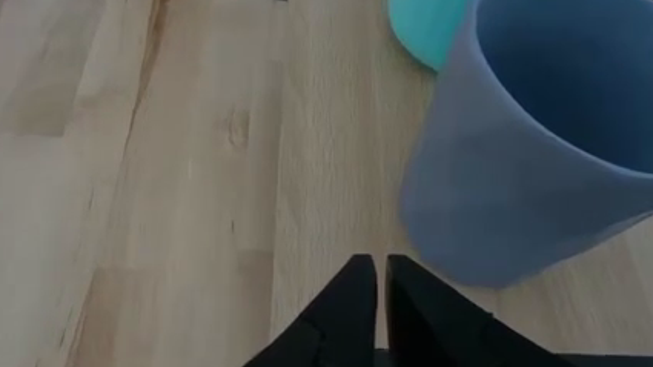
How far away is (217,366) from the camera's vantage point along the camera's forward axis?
1.034ft

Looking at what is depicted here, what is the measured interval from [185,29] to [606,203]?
42.0 cm

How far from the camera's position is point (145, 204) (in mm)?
365

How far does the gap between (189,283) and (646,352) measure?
0.27m

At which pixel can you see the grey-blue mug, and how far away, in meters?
(567, 115), 0.191 meters

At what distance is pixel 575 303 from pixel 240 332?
0.21 m

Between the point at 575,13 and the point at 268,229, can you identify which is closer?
the point at 575,13

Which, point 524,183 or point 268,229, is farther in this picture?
point 268,229

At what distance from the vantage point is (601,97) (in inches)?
7.03

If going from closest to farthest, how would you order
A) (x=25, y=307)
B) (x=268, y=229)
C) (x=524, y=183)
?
(x=524, y=183), (x=25, y=307), (x=268, y=229)

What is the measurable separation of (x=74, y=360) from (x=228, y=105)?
0.23 metres

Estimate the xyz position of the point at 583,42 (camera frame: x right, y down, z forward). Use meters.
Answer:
(0.091, -0.050, 0.174)

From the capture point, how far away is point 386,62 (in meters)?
0.28

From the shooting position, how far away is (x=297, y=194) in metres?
0.22

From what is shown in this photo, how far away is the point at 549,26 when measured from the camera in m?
0.17

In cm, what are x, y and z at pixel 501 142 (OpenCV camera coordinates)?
(5.0, -1.2, 14.0)

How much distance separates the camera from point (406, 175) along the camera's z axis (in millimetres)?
222

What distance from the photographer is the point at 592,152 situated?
0.617 feet
